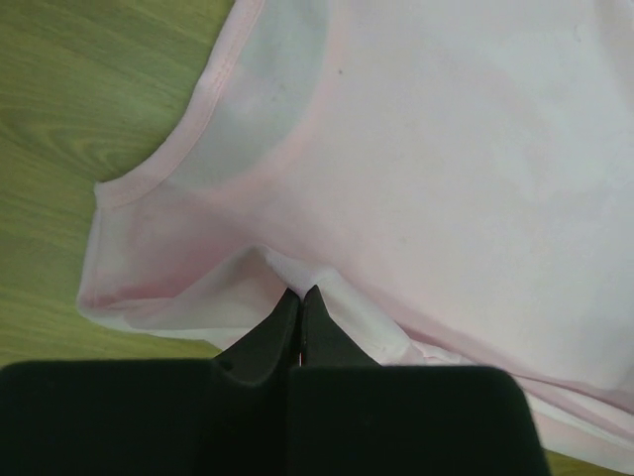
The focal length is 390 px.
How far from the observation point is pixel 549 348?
14.05 inches

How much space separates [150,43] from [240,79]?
4.9 centimetres

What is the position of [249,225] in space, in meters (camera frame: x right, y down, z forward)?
(-0.044, -0.011, 0.243)

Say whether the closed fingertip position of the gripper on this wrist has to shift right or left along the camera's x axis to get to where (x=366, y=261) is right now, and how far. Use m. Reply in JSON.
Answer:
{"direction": "right", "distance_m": 0.039}

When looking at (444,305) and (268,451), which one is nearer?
(268,451)

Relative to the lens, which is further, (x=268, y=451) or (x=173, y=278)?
(x=173, y=278)

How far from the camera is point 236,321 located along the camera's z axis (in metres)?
0.239

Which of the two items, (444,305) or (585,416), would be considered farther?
(585,416)

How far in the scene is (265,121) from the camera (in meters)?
0.230

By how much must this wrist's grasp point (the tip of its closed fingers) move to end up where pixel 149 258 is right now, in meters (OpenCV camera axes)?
(-0.095, -0.010, 0.080)

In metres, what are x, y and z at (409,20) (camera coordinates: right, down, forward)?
(0.056, -0.139, 0.241)

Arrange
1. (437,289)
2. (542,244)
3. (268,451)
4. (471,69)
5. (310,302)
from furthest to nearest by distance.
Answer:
(542,244), (437,289), (471,69), (310,302), (268,451)

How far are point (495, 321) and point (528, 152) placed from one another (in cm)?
14.0

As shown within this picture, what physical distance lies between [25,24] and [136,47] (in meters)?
0.049

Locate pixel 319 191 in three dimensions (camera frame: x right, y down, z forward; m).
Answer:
(0.000, -0.033, 0.251)

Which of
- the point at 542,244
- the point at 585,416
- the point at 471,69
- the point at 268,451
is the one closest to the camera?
the point at 268,451

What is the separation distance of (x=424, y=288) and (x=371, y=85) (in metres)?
0.151

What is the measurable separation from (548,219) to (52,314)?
1.181ft

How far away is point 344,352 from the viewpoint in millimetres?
82

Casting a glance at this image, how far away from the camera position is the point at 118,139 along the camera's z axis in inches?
8.25

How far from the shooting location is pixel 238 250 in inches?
9.30

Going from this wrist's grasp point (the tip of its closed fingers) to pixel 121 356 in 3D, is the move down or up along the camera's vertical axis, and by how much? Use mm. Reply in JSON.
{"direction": "down", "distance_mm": 51}

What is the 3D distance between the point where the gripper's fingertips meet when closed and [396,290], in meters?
0.154

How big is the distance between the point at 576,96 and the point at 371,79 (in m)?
0.172

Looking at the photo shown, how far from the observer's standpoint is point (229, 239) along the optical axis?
24.1cm

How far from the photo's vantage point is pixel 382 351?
28.2 cm

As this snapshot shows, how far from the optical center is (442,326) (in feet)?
1.018
